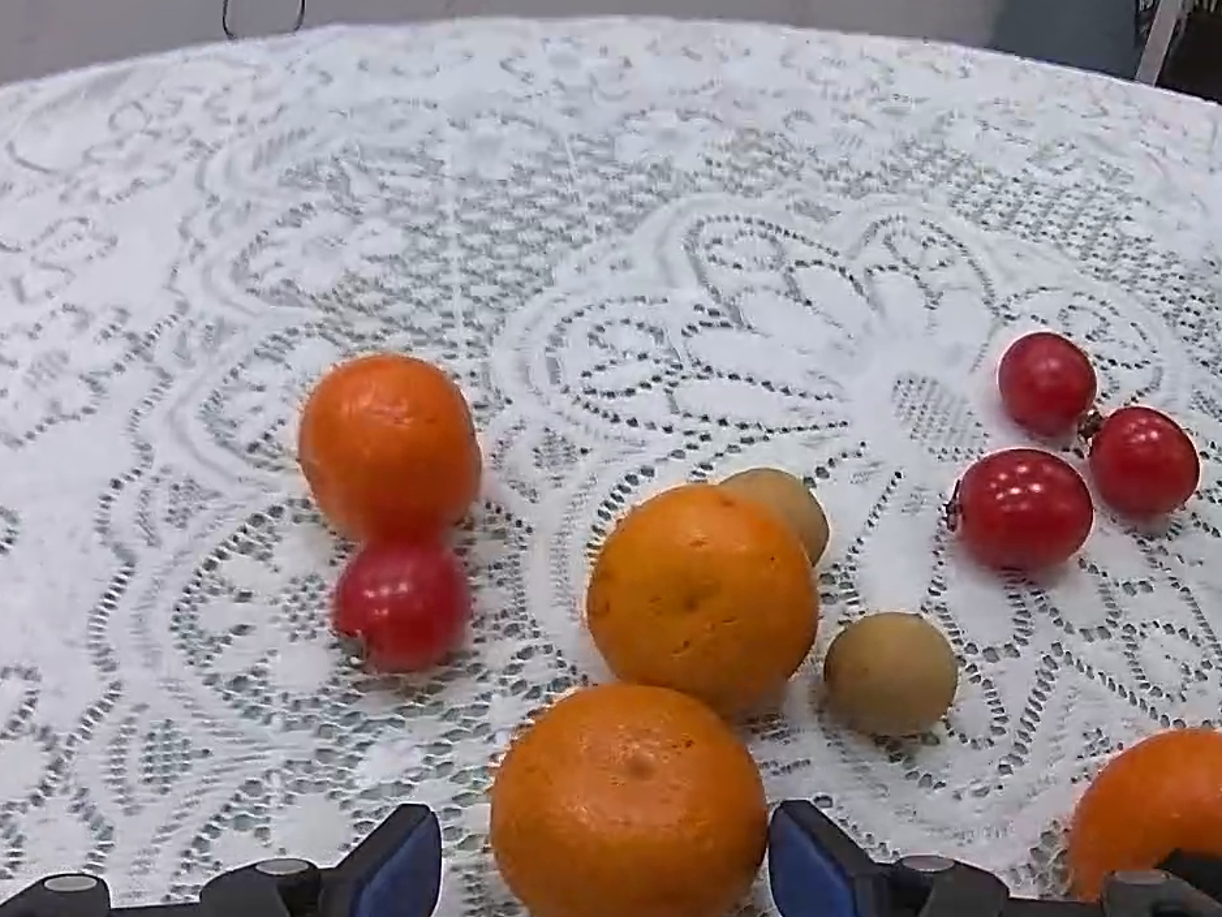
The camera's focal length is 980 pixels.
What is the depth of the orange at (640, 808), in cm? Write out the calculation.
Real span: about 4.5 cm
Edges: (524, 905), (732, 733)
Span in pixels = sqrt((732 - 524)^2 + (905 - 733)^2) = 270 px
Distance = focal length * real span / span in pixels = 980 * 4.5 / 270 = 16.3 cm
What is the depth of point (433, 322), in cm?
28.2
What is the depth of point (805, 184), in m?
0.34
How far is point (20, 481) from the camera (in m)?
0.24
